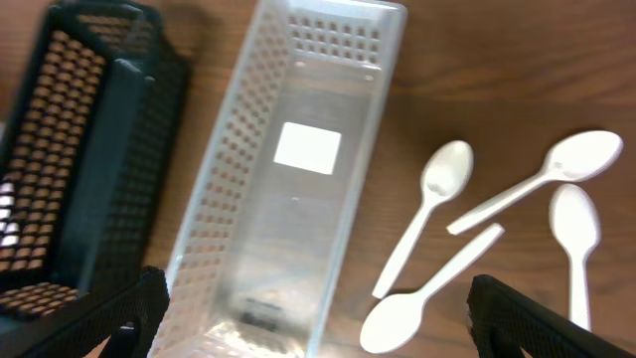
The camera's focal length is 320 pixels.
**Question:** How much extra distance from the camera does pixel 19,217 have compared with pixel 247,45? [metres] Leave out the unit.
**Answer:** 0.046

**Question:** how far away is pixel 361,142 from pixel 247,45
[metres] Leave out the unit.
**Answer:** 0.143

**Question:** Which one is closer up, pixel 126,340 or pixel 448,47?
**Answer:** pixel 126,340

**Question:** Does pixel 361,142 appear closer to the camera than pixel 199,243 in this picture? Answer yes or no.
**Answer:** No

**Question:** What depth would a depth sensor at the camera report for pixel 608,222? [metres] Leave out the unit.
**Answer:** 0.290

